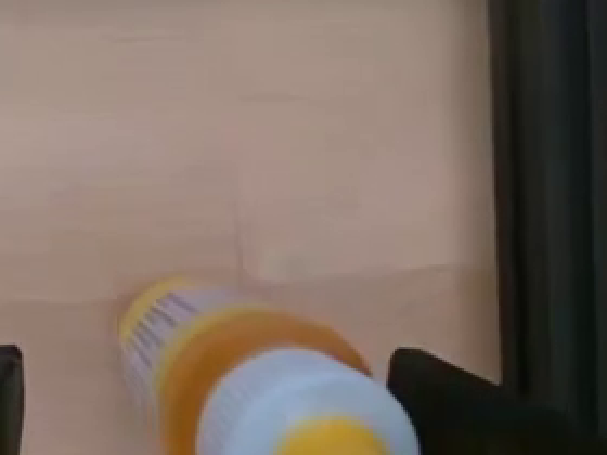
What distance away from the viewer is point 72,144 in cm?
16.8

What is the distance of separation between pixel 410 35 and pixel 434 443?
131mm

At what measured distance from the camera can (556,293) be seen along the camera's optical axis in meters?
0.203

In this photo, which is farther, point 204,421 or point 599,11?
point 599,11

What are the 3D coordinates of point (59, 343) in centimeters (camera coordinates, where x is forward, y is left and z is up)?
(16.8, 6.1, -2.9)

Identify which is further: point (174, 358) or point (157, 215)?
point (157, 215)

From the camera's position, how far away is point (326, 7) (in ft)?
0.627

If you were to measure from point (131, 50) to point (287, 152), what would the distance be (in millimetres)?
48

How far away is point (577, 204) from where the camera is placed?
7.99 inches

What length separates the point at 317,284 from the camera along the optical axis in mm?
192

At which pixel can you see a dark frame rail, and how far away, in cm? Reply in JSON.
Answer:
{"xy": [543, 167], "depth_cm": 20.0}

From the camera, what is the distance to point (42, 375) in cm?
16.6

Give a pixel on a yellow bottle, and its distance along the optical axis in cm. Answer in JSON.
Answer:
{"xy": [272, 427], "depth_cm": 8.6}

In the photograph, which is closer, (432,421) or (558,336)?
(432,421)

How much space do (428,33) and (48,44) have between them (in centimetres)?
10.0

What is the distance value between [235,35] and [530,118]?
0.080 m

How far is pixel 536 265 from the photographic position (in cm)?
20.3

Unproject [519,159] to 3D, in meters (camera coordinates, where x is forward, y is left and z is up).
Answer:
(0.203, -0.055, 0.018)

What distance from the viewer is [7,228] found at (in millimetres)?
163
